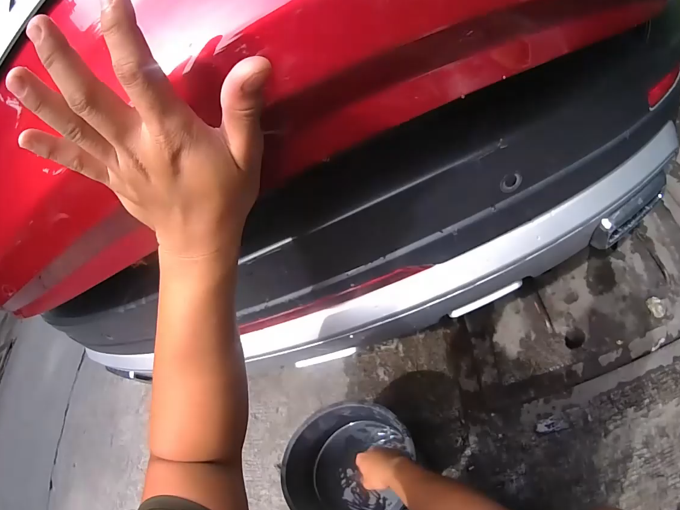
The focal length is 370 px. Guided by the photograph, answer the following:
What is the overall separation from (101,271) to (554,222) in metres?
0.52

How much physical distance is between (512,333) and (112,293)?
855 mm

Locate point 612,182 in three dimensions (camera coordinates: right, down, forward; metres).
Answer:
(0.354, -0.098, 0.383)

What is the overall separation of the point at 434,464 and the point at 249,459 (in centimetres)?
53.6

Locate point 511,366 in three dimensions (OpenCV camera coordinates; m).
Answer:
(0.408, 0.264, 0.790)

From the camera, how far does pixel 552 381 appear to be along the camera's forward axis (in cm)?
71.5

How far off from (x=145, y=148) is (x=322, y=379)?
92.5cm

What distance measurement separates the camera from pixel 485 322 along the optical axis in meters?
0.90

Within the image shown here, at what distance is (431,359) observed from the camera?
0.89 m

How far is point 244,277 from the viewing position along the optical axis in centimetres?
39.6

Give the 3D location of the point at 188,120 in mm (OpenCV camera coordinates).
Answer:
(-79, -71, 174)

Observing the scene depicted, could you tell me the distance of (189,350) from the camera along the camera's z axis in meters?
0.26

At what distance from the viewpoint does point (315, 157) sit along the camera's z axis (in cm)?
25.2

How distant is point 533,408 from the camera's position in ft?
2.28

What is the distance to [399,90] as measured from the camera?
22.9 centimetres

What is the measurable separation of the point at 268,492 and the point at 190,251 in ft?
2.95

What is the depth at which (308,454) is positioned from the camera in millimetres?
689

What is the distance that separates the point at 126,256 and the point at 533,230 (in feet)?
1.46
